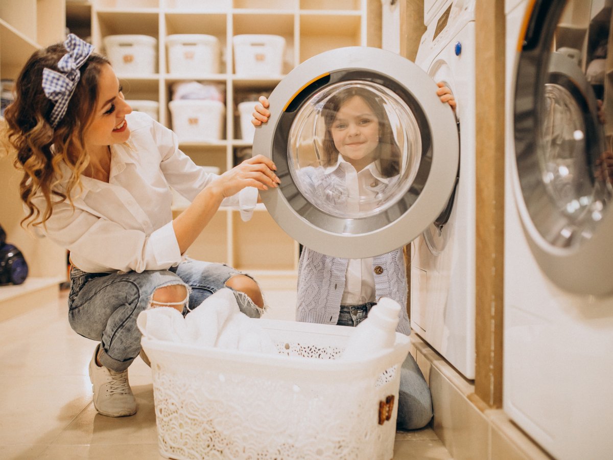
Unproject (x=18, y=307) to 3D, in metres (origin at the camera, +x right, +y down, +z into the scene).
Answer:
(-1.34, 0.36, 2.17)

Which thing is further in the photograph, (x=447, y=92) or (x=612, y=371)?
(x=447, y=92)

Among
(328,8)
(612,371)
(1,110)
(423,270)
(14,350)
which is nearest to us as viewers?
(612,371)

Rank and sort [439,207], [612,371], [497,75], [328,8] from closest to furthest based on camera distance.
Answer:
[612,371] < [497,75] < [439,207] < [328,8]

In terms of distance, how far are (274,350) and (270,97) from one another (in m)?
0.58

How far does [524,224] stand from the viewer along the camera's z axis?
0.72 metres

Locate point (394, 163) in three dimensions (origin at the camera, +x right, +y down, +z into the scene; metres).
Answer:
(0.22, -0.17, 1.17)

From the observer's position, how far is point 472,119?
906 mm

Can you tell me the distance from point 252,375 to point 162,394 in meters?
0.22

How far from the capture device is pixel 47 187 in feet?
3.40

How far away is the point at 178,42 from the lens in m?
2.80

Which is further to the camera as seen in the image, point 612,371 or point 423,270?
point 423,270

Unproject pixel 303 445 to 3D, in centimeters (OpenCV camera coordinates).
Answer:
(-1, 37, 81)

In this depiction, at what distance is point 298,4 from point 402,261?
7.35 feet

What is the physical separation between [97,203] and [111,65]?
332mm

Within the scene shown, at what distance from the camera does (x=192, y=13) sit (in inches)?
111

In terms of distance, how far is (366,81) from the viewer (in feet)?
3.52

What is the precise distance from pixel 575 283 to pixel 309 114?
0.76 m

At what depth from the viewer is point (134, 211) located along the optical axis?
118 cm

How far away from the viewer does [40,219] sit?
1.94 m

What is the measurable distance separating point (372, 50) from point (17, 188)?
7.23ft

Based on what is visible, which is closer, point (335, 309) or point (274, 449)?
point (274, 449)

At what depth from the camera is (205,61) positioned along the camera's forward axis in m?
2.84
